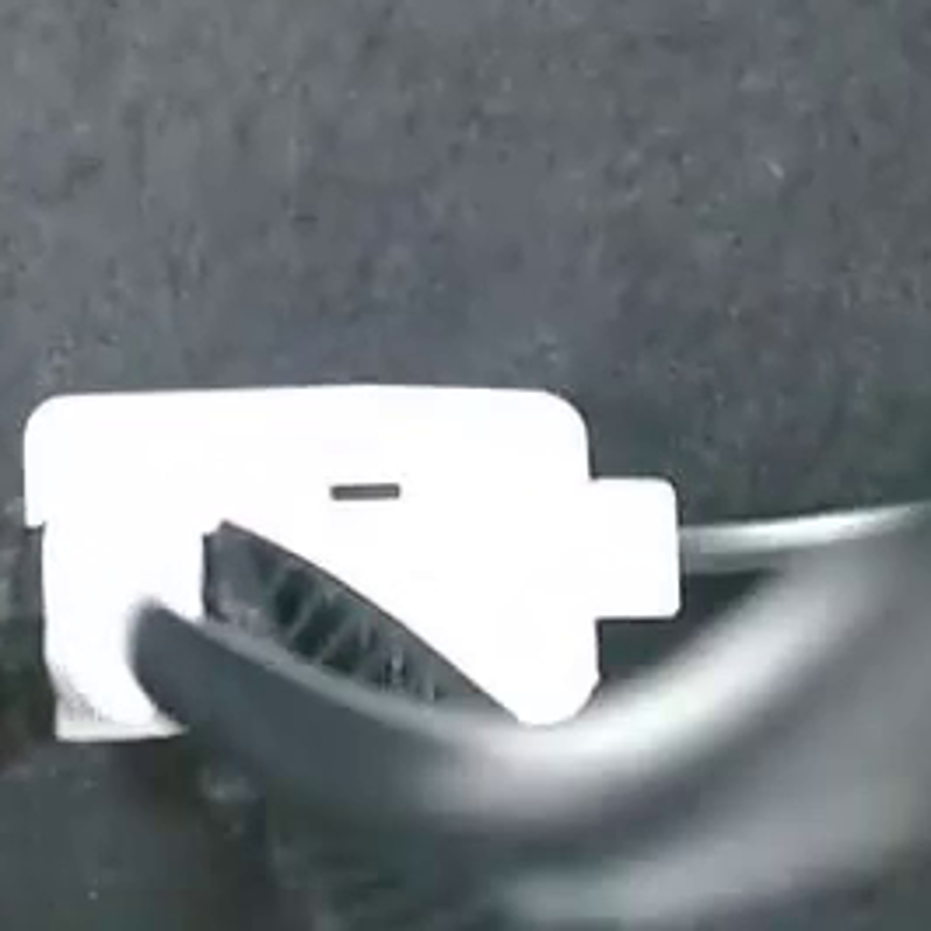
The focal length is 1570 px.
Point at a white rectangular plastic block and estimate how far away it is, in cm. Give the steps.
Pixel: (323, 544)
Edge pixels: (45, 569), (678, 547)
Size in the image = sqrt((678 - 45)^2 + (569 - 547)^2) = 633 px
Actual size: about 5.0 cm
Distance from the camera = focal length * actual size / size in the image = 1570 * 5.0 / 633 = 12.4 cm
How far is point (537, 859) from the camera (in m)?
0.095
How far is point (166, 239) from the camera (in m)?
0.134
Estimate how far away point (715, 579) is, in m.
0.127
